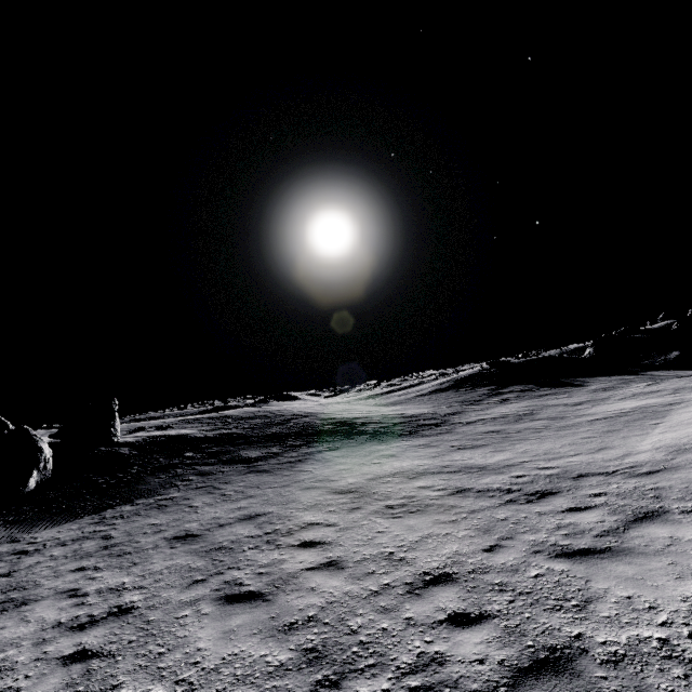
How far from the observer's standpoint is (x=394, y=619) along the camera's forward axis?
4910mm

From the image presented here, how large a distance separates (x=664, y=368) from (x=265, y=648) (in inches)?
1527

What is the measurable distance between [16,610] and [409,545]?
26.6 feet

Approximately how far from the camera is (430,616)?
482cm

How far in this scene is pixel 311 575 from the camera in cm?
649

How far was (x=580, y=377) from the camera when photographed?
2903cm

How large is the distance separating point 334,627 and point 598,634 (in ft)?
10.8

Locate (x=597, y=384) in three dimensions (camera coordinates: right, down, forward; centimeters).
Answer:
(1821, 278, 2506)

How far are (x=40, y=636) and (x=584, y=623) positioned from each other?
853 cm

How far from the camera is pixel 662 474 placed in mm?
7777

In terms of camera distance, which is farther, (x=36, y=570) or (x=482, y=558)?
(x=36, y=570)

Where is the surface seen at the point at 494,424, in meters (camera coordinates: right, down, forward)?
(7.55, 3.98, 17.58)

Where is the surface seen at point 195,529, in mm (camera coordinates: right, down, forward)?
(-4312, 5239, 9891)

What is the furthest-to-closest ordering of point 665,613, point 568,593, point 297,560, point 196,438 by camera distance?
point 196,438, point 297,560, point 568,593, point 665,613

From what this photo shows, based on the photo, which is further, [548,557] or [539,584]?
[548,557]

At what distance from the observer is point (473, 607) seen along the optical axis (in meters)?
4.86

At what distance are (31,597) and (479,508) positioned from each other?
10.1 metres

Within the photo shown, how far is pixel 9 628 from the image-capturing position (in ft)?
21.0

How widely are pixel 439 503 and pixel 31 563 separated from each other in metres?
11.2

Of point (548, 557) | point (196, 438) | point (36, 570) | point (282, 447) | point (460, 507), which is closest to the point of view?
point (548, 557)

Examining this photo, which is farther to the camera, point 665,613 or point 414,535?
point 414,535

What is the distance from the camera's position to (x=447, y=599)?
202 inches

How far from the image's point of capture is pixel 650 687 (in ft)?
10.4
